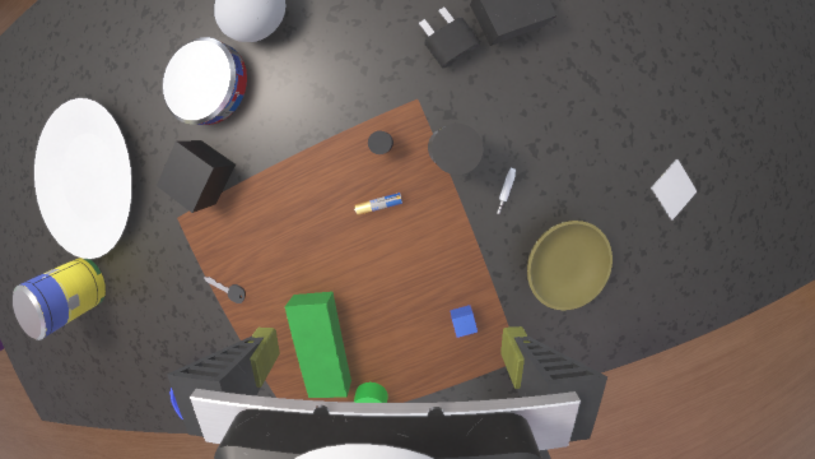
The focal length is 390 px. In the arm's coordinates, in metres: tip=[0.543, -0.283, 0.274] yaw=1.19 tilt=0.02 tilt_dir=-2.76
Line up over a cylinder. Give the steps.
Cylinder: pixel (456, 148)
Where the gripper would land: (402, 231)
Offset right in the picture ≈ 0.043 m
Offset up in the picture ≈ 0.081 m
Picture right, in the arm's axes = (cos(yaw), sin(yaw)) = (cos(1.19), sin(1.19)) = (0.372, 0.928)
Picture up, in the arm's axes = (-sin(yaw), cos(yaw)) = (-0.928, 0.372)
Move = offset right × picture right + offset up × picture up = 0.043 × (0.372, 0.928) + 0.081 × (-0.928, 0.372) = (-0.059, 0.070) m
Goal = tip + move = (0.543, -0.283) + (-0.059, 0.070) = (0.484, -0.213) m
Distance to move = √((-0.059)² + 0.070²) = 0.092 m
Lined up to begin with (within 0.02 m)? 0.092 ≥ 0.02, so no
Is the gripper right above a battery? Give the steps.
Battery: pixel (378, 203)
Where the gripper would land: (402, 231)
Offset right in the picture ≈ -0.021 m
Offset up in the picture ≈ 0.029 m
Picture right, in the arm's axes = (cos(yaw), sin(yaw)) = (cos(1.19), sin(1.19)) = (0.372, 0.928)
Picture up, in the arm's axes = (-sin(yaw), cos(yaw)) = (-0.928, 0.372)
Move = offset right × picture right + offset up × picture up = -0.021 × (0.372, 0.928) + 0.029 × (-0.928, 0.372) = (-0.035, -0.009) m
Goal = tip + move = (0.543, -0.283) + (-0.035, -0.009) = (0.508, -0.292) m
Distance to move = √((-0.035)² + (-0.009)²) = 0.036 m
Lined up (within 0.02 m)? 0.036 ≥ 0.02, so no
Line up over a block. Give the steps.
Block: pixel (464, 320)
Where the gripper would land: (402, 231)
Offset right in the picture ≈ 0.059 m
Offset up in the picture ≈ -0.085 m
Picture right, in the arm's axes = (cos(yaw), sin(yaw)) = (cos(1.19), sin(1.19)) = (0.372, 0.928)
Picture up, in the arm's axes = (-sin(yaw), cos(yaw)) = (-0.928, 0.372)
Move = offset right × picture right + offset up × picture up = 0.059 × (0.372, 0.928) + (-0.085) × (-0.928, 0.372) = (0.101, 0.023) m
Goal = tip + move = (0.543, -0.283) + (0.101, 0.023) = (0.644, -0.260) m
Distance to move = √(0.101² + 0.023²) = 0.104 m
Lined up to begin with (within 0.02 m)? 0.104 ≥ 0.02, so no
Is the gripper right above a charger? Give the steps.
Charger: pixel (450, 40)
Where the gripper would land: (402, 231)
Offset right in the picture ≈ 0.045 m
Offset up in the picture ≈ 0.176 m
Picture right, in the arm's axes = (cos(yaw), sin(yaw)) = (cos(1.19), sin(1.19)) = (0.372, 0.928)
Picture up, in the arm's axes = (-sin(yaw), cos(yaw)) = (-0.928, 0.372)
Move = offset right × picture right + offset up × picture up = 0.045 × (0.372, 0.928) + 0.176 × (-0.928, 0.372) = (-0.147, 0.107) m
Goal = tip + move = (0.543, -0.283) + (-0.147, 0.107) = (0.396, -0.176) m
Distance to move = √((-0.147)² + 0.107²) = 0.182 m
Lined up (within 0.02 m)? 0.182 ≥ 0.02, so no
